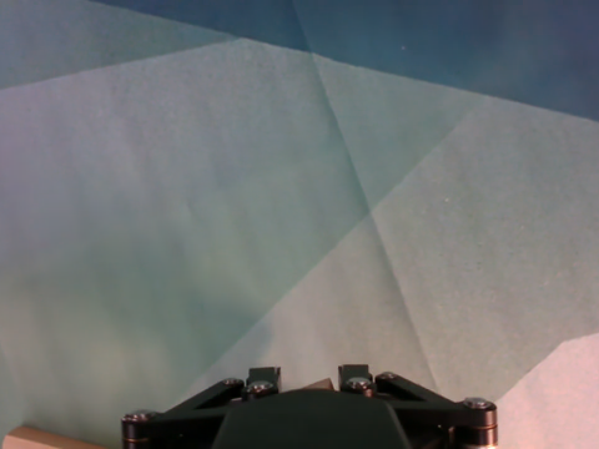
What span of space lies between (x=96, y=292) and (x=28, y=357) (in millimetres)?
52

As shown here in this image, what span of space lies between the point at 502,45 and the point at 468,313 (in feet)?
0.475

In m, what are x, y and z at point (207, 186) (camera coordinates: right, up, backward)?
(-0.050, 0.021, -0.309)

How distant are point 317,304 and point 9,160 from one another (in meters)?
0.187

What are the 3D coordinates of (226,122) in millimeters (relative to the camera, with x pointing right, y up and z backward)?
(-40, 55, -309)

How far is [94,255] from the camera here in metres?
0.312

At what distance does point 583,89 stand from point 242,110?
0.598 feet

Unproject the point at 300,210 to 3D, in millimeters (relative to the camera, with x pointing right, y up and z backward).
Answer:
(0, 8, -306)

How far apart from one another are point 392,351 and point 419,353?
15 millimetres

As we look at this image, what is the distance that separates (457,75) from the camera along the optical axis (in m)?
0.302

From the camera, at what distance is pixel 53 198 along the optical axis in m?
0.313

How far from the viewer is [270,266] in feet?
1.006

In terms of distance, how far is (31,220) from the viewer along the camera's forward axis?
1.029ft

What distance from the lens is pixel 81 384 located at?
311mm

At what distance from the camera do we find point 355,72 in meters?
0.305

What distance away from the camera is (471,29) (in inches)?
11.90

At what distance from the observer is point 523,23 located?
301mm
